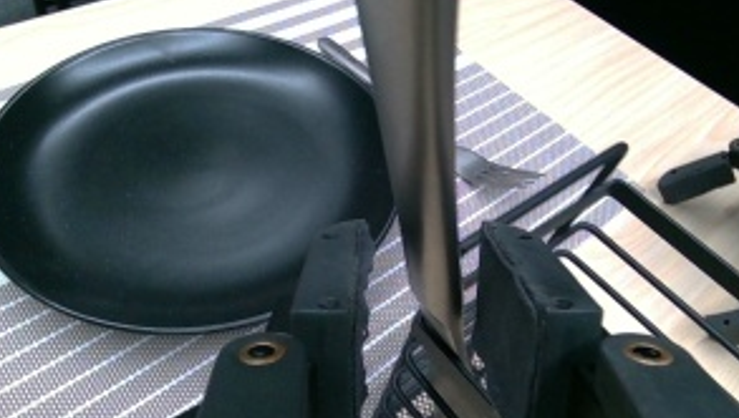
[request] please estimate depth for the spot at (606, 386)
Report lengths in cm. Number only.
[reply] 6.6
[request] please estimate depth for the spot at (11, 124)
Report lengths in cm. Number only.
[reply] 28.3
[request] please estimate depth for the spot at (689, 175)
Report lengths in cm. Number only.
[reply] 31.7
